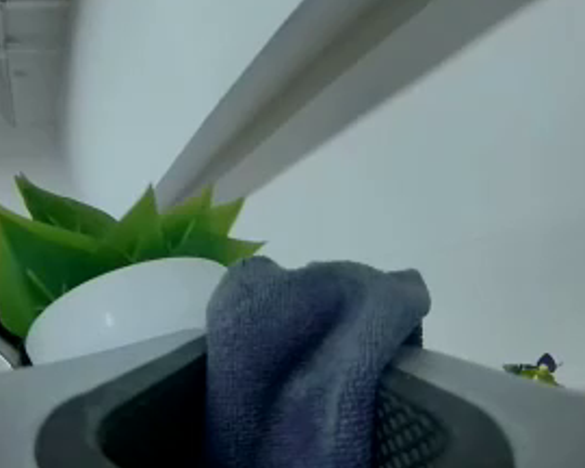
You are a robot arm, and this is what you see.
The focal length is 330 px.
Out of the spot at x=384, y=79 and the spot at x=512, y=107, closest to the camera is the spot at x=512, y=107.
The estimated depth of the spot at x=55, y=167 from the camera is 272.4 centimeters.
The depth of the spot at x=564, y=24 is 29.9 centimeters.
